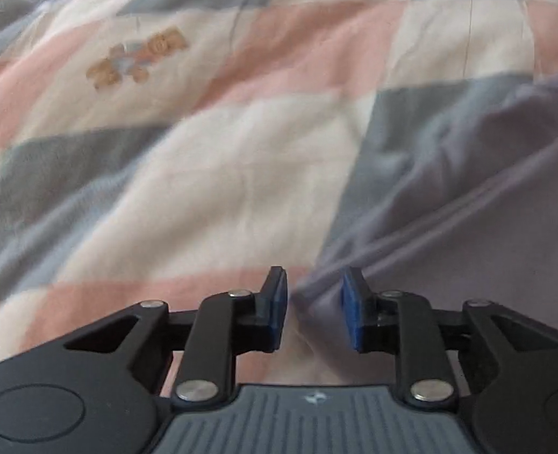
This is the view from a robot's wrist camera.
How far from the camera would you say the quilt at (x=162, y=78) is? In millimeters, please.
265 mm.
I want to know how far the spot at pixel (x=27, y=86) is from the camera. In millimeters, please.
267 mm.
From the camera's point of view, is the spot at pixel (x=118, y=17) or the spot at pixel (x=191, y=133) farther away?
The spot at pixel (x=118, y=17).
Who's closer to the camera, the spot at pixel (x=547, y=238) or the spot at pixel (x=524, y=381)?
The spot at pixel (x=524, y=381).
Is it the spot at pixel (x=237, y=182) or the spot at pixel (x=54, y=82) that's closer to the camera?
The spot at pixel (x=237, y=182).
